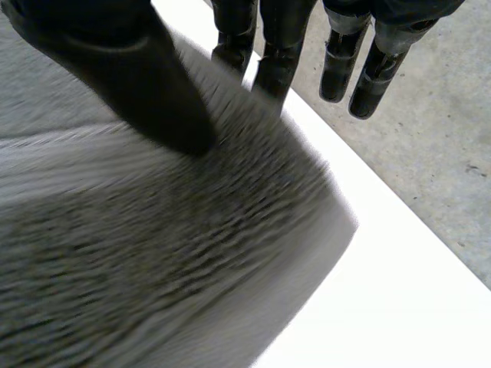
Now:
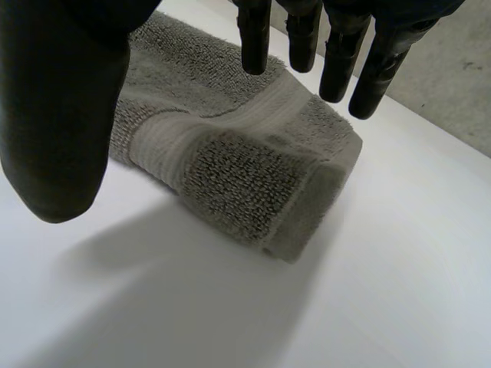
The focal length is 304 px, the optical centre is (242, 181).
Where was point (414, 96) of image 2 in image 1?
[408, 186]
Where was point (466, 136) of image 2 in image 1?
[455, 244]
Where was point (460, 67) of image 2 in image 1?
[463, 168]
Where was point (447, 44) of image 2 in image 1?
[454, 140]
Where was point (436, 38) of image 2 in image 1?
[444, 131]
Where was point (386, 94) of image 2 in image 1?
[378, 174]
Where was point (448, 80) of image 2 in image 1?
[447, 179]
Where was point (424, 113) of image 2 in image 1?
[415, 206]
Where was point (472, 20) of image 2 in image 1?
[485, 122]
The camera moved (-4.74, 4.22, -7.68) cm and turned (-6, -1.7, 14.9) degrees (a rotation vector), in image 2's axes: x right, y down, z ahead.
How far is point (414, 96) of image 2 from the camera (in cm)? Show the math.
In image 1: (408, 186)
Lens distortion: small
Corrected for the turn = (408, 186) rotated by (6, 1.7, -14.9) degrees = (413, 109)
Parallax in y = 109 - 96 = 13 px
Pixels from centre = 109 - 181 = -72 px
Depth = (focal length · move down - pixels from centre · move ahead) / parallax = (304 · 4.22 - (-72) · (-7.68)) / 13 = (1282.88 - 552.96) / 13 = 729.92 / 13 = 56.1 cm
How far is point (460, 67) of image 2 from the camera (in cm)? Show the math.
In image 1: (463, 168)
Lens distortion: small
Corrected for the turn = (463, 168) rotated by (6, 1.7, -14.9) degrees = (466, 75)
Parallax in y = 75 - 67 = 8 px, too small to triangulate
Depth ≈ 51.3 cm
